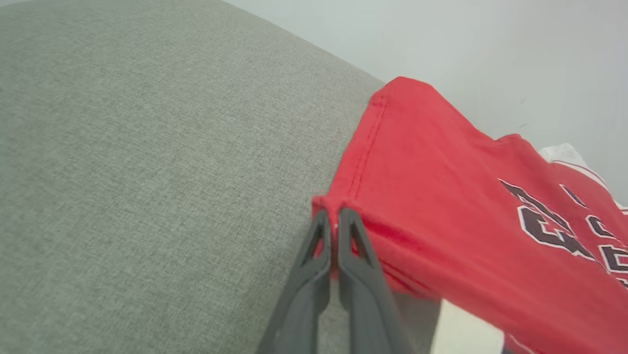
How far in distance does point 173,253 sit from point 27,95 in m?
0.14

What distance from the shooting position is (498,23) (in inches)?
18.65

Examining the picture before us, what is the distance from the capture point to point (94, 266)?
0.421ft

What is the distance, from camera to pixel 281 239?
16.2cm

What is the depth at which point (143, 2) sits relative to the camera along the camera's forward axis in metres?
0.33

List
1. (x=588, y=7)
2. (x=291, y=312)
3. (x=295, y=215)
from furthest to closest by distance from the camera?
(x=588, y=7)
(x=295, y=215)
(x=291, y=312)

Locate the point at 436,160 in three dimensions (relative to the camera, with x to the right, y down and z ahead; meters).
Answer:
(0.088, -0.012, 0.219)

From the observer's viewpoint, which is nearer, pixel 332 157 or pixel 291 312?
pixel 291 312

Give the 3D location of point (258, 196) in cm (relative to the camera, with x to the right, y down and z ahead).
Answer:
(-3.1, 1.1, 17.7)

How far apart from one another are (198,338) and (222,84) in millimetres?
185

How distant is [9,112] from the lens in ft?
0.56

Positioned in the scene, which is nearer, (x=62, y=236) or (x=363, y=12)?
(x=62, y=236)

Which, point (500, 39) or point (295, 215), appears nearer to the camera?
point (295, 215)

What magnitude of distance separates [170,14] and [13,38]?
0.13m

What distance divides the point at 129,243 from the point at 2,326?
0.166 ft

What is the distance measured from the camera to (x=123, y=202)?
15.1cm

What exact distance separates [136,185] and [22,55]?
13.9 cm

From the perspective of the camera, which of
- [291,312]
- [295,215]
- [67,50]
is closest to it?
[291,312]

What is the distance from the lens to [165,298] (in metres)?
0.13

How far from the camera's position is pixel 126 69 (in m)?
0.23

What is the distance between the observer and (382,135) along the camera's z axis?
0.23 meters

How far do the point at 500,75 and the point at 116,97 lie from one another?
0.54 m

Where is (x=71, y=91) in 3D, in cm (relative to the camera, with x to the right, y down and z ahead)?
(-14.6, -5.2, 19.5)
